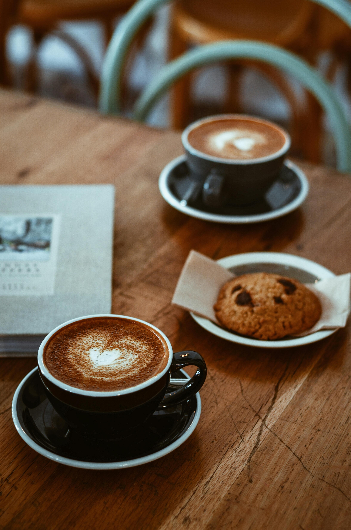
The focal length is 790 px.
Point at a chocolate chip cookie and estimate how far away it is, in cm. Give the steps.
Position in the image: (267, 306)
Endpoints: (216, 303), (321, 309)
Apparent size = √((321 - 216)² + (309 - 303)²) = 105 px
True size ≈ 9.6 cm
Depth = focal length · true size / apparent size = 790 · 9.6 / 105 = 72.2 cm
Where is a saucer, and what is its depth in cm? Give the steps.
Position in the image: (99, 452)
Endpoints: (15, 425), (188, 434)
Apparent size = √((188 - 15)² + (434 - 425)²) = 173 px
True size ≈ 13.3 cm
Depth = focal length · true size / apparent size = 790 · 13.3 / 173 = 60.7 cm
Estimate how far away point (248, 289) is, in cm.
73.6
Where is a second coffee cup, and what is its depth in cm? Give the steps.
Position in the image: (112, 373)
Endpoints: (39, 372), (204, 377)
Apparent size = √((204 - 39)² + (377 - 372)²) = 165 px
True size ≈ 12.3 cm
Depth = focal length · true size / apparent size = 790 · 12.3 / 165 = 58.9 cm
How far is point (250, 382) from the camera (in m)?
0.684
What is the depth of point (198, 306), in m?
0.736
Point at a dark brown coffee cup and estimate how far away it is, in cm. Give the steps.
Position in the image: (118, 402)
Endpoints: (52, 404), (204, 378)
Apparent size = √((204 - 52)² + (404 - 378)²) = 154 px
True size ≈ 11.3 cm
Depth = focal length · true size / apparent size = 790 · 11.3 / 154 = 58.0 cm
